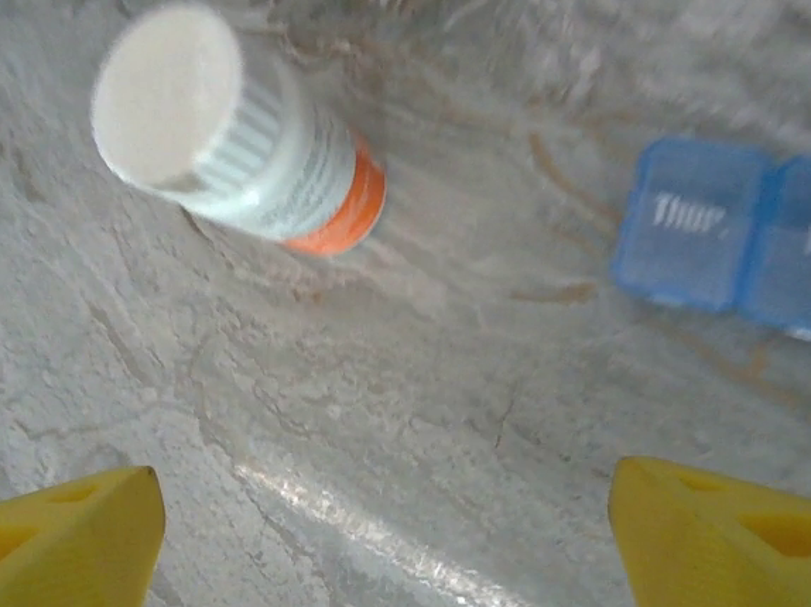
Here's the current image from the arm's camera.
am I lined up on the blue pill box near <687, 226> to within 4 centimeters
Return JSON. Answer: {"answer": false}
What side-to-side motion aligns the claw with the translucent white bottle near <204, 120> (centimetres)? A rough figure will do. Return JSON. Use signs: + is right. Answer: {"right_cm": -4}
How far the fingers are from the orange label near <355, 219> (centimetres)? A rough figure will do. Return JSON. Answer: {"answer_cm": 9}
